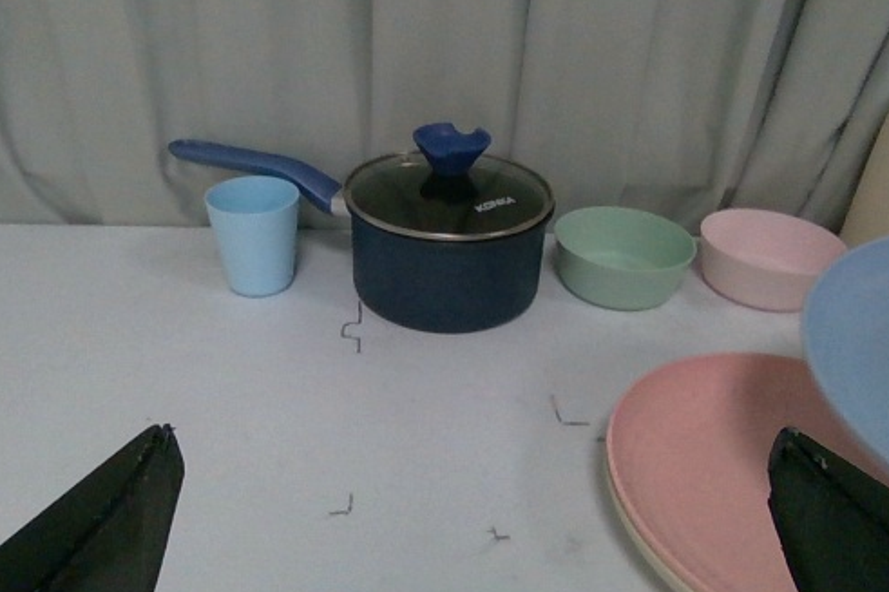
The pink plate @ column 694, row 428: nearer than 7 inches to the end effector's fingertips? Nope
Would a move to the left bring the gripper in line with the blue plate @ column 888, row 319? Nope
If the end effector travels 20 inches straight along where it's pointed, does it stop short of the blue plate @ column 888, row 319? Nope
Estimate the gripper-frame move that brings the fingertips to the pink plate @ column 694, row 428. 7.2 inches right; 9.5 inches down; 10.7 inches forward
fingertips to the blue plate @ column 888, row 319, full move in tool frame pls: 11.0 inches right; 6.3 inches down; 10.7 inches forward
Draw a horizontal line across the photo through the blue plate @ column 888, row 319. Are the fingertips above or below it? Below
